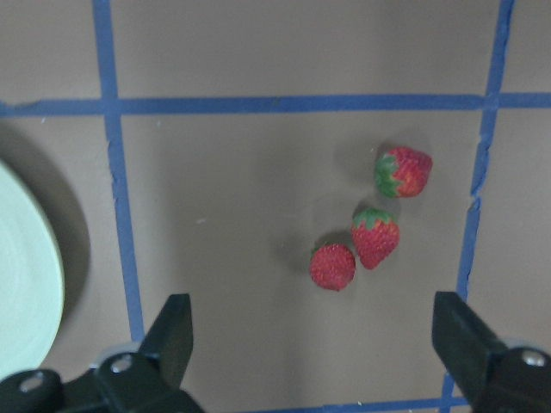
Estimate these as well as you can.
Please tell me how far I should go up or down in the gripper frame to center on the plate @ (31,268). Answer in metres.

down: 0.022

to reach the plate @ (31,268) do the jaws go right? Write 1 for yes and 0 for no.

0

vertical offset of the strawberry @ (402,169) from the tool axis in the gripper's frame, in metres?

up: 0.042

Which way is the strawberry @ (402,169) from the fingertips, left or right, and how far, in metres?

right: 0.058

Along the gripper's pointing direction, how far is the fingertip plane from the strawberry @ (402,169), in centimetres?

9.2

